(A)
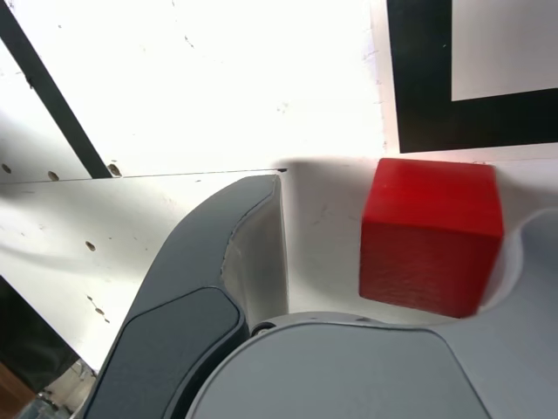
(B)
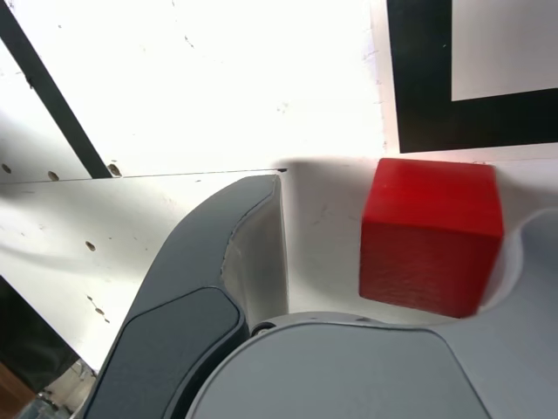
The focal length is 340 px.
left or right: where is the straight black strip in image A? Left
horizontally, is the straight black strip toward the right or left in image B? Left
